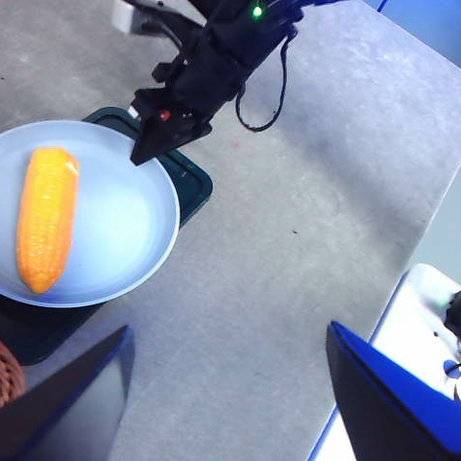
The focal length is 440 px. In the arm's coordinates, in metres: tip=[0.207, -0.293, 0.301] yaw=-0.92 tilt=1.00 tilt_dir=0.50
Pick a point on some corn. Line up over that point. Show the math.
Corn: at (47, 217)
Going straight down, the gripper lands: below the image
Offset right in the image ≈ -0.117 m
Offset up in the image ≈ 0.187 m
Image right, in the arm's axes = (cos(yaw), sin(yaw)) = (cos(-0.92), sin(-0.92)) = (0.606, -0.796)
Image up, in the arm's axes = (-sin(yaw), cos(yaw)) = (0.796, 0.606)
Move = offset right * image right + offset up * image up = -0.117 * (0.606, -0.796) + 0.187 * (0.796, 0.606) = (0.078, 0.206) m
Goal = tip + move = (0.207, -0.293) + (0.078, 0.206) = (0.285, -0.087) m
Length of the move = sqrt(0.078^2 + 0.206^2) = 0.220 m
Lined up before moving (within 0.02 m)? 0.220 >= 0.02, so no
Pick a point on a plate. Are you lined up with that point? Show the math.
Plate: at (143, 241)
Going straight down, the gripper lands: below the image
Offset right in the image ≈ -0.033 m
Offset up in the image ≈ 0.200 m
Image right, in the arm's axes = (cos(yaw), sin(yaw)) = (cos(-0.92), sin(-0.92)) = (0.606, -0.796)
Image up, in the arm's axes = (-sin(yaw), cos(yaw)) = (0.796, 0.606)
Move = offset right * image right + offset up * image up = -0.033 * (0.606, -0.796) + 0.200 * (0.796, 0.606) = (0.139, 0.147) m
Goal = tip + move = (0.207, -0.293) + (0.139, 0.147) = (0.346, -0.146) m
Length of the move = sqrt(0.139^2 + 0.147^2) = 0.202 m
Lined up (within 0.02 m)? 0.202 >= 0.02, so no
